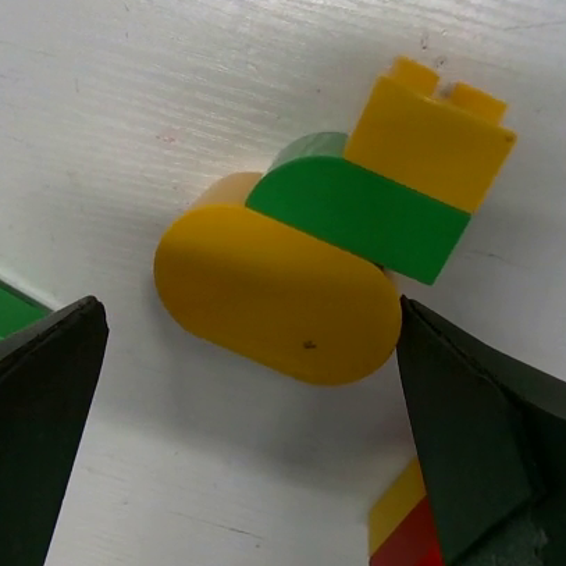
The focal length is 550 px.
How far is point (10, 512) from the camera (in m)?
0.096
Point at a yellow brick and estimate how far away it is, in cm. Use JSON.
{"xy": [406, 492], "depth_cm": 17.7}
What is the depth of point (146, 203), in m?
0.165
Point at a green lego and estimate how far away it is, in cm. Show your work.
Position in the image: (345, 205)
Endpoints: (275, 162), (457, 242)
Size in the image = sqrt((457 - 275)^2 + (242 - 162)^2) = 199 px
Physical size: about 4.4 cm
Depth = focal length * physical size / size in the image = 550 * 4.4 / 199 = 12.2 cm
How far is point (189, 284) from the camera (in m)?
0.132
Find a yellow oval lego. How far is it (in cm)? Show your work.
Position in the image: (259, 288)
Endpoints: (179, 219), (373, 369)
Size in the image = sqrt((373 - 179)^2 + (369 - 219)^2) = 245 px
Physical size: about 6.0 cm
Depth = focal length * physical size / size in the image = 550 * 6.0 / 245 = 13.5 cm
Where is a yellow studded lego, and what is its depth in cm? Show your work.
Position in the image: (441, 146)
Endpoints: (367, 104), (500, 164)
Size in the image = sqrt((500 - 367)^2 + (164 - 104)^2) = 146 px
Physical size: about 3.0 cm
Depth = focal length * physical size / size in the image = 550 * 3.0 / 146 = 11.3 cm
